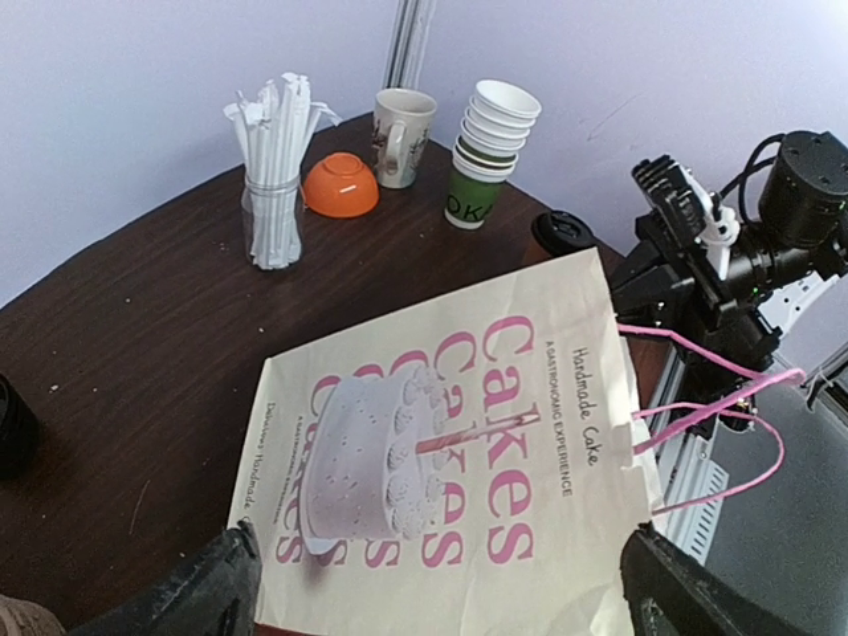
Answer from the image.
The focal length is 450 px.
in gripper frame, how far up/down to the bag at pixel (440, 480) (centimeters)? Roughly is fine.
down by 7

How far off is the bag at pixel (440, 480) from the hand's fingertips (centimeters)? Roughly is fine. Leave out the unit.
12

